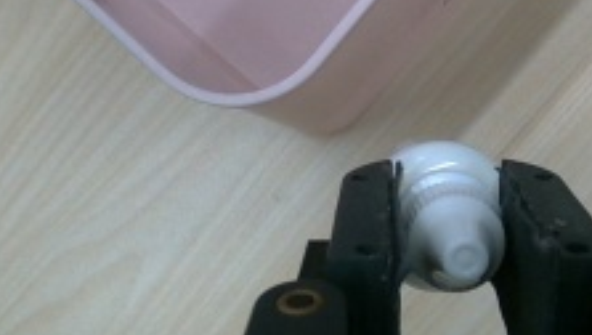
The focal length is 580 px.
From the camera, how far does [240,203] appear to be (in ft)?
0.876

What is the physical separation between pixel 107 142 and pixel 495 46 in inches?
7.08

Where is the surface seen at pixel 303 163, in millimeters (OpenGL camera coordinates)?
(5, 2, -261)

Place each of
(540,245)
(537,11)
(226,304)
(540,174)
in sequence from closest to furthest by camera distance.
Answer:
(540,245) → (540,174) → (537,11) → (226,304)

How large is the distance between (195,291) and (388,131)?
0.112 meters

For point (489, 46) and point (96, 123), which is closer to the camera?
point (489, 46)

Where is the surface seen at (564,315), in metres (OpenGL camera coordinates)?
(0.035, -0.019, -0.071)

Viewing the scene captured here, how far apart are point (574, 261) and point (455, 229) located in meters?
0.022

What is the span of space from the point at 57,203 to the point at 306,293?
236 millimetres

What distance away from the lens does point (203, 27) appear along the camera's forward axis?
0.270m

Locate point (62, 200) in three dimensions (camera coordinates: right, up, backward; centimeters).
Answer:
(-10.3, -1.5, -28.4)

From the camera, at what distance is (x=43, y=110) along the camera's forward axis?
287 mm

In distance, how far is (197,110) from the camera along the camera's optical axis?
272mm

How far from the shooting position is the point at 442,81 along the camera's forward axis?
24.9 centimetres

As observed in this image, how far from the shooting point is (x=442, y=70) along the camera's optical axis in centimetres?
24.9

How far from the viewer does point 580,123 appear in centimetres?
23.6

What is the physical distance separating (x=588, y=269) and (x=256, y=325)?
0.042 m

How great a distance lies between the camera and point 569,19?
0.780ft

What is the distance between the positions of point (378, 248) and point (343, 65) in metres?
0.082

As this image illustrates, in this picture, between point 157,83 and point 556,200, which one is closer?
point 556,200

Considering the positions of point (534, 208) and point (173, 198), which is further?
point (173, 198)

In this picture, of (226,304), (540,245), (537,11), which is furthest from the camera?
(226,304)

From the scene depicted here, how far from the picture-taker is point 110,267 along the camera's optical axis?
0.914ft
